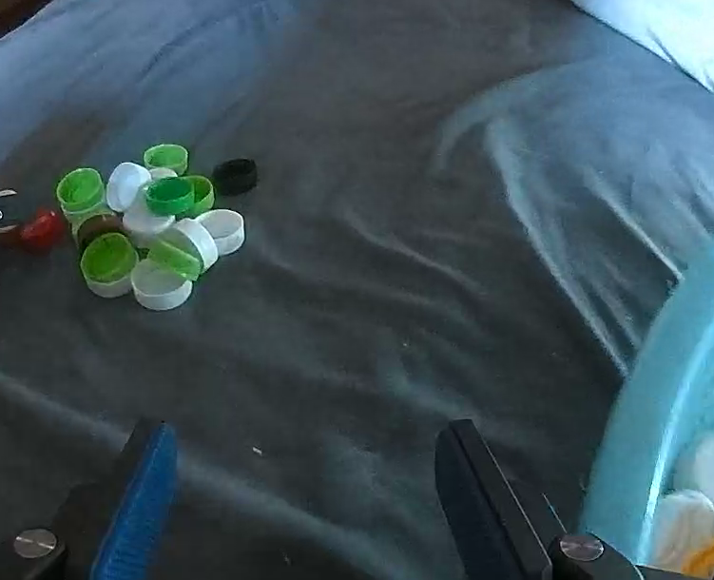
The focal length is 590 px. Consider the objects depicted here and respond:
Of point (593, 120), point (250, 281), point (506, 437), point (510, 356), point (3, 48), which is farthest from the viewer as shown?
point (3, 48)

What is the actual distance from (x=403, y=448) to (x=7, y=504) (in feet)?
0.575

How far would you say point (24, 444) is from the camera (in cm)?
23.2

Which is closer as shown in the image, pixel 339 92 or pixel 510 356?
pixel 510 356

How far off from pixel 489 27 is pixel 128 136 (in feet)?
1.170

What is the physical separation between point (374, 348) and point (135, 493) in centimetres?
19.0

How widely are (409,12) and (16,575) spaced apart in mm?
593

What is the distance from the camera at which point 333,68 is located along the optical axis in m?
0.468

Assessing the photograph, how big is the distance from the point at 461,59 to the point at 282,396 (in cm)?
35.3

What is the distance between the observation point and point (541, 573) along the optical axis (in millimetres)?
73

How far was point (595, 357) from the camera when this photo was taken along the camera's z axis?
0.876 feet

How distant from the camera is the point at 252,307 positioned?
0.963ft

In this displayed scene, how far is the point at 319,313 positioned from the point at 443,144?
16.6 centimetres

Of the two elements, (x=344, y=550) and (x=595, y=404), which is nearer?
(x=344, y=550)

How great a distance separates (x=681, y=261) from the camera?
31.4cm

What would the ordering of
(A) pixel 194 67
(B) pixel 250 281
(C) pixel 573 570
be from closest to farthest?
(C) pixel 573 570 → (B) pixel 250 281 → (A) pixel 194 67

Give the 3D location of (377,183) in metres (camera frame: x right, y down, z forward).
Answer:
(0.013, -0.066, 0.361)

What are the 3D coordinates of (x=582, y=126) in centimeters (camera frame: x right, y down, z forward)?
(17.2, -12.1, 40.7)

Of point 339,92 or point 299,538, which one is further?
point 339,92

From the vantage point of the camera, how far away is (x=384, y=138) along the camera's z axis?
0.396 m

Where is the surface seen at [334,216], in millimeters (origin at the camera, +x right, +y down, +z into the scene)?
(-13, -43, 341)

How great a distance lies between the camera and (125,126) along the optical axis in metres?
0.417

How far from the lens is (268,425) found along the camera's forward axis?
0.244 meters
